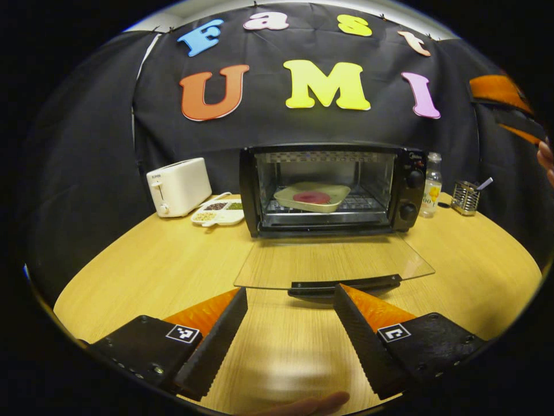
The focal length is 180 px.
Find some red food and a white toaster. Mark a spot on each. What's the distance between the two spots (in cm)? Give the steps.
Red food: at (310, 197), depth ~ 37.8 cm
White toaster: at (177, 181), depth ~ 42.1 cm
Offset across the image ~ 35.3 cm
Depth offset = 42.1 - 37.8 = 4.3 cm
Straight-line distance = sqrt(offset across the image**2 + depth offset**2) = sqrt(35.3**2 + 4.3**2) = 35.6 cm
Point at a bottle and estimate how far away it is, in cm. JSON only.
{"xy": [434, 179], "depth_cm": 35.1}
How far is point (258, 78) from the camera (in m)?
0.540
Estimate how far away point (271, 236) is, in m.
0.366
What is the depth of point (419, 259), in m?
0.255
